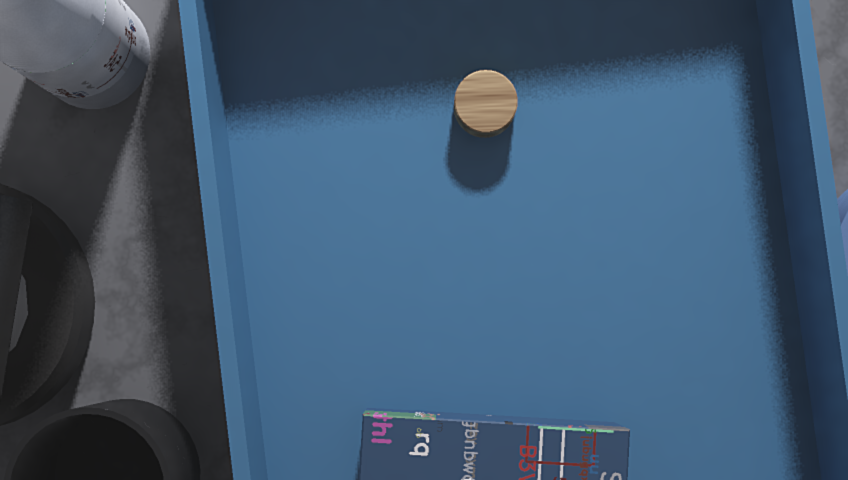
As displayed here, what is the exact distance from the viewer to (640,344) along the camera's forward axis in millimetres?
801

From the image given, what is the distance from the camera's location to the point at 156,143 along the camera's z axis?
811 millimetres

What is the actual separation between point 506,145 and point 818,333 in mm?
185

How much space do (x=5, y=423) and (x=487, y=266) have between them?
25.8 centimetres

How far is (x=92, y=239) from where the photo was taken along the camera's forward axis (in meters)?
0.808

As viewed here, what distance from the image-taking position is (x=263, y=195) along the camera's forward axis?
0.806 m

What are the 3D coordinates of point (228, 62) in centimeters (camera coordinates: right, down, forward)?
(-10.3, -9.3, 81.0)

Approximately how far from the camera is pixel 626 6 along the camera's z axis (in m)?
0.812

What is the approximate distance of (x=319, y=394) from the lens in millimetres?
800

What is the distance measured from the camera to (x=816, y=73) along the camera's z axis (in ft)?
2.418

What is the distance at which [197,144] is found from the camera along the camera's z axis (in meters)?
0.735

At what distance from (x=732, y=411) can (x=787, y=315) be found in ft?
0.189

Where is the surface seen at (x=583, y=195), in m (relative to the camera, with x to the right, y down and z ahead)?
(0.083, -0.023, 0.806)

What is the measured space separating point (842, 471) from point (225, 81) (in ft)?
1.214

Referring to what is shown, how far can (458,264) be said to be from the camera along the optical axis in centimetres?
80.4

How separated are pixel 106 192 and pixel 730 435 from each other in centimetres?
34.9

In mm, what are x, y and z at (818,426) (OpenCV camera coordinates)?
(202, 95, 790)

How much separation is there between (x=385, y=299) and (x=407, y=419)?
0.087 m
